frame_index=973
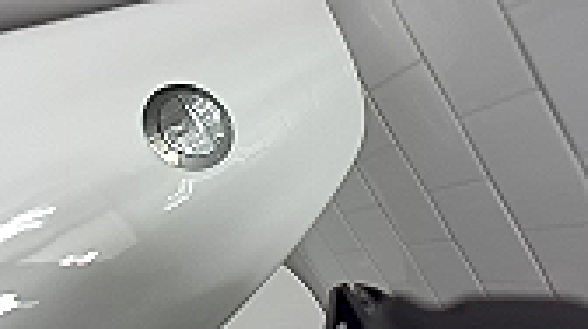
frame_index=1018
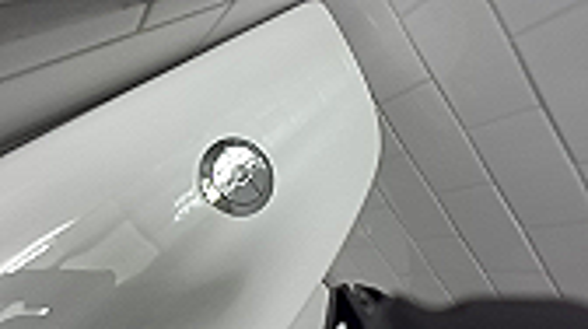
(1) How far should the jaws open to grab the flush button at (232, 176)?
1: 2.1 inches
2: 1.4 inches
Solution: 1
